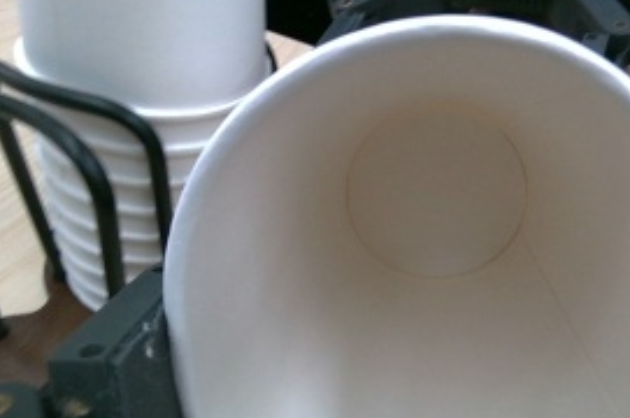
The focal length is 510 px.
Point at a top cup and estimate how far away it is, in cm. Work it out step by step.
Location: (145, 35)
Endpoints: (24, 38), (263, 38)
Apparent span = 263 - 24 = 239 px
Physical span: about 7.7 cm
Distance from the camera = focal length * physical span / apparent span = 510 * 7.7 / 239 = 16.4 cm
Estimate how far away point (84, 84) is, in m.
0.159
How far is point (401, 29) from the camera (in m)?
0.061
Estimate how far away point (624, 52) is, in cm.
16.2
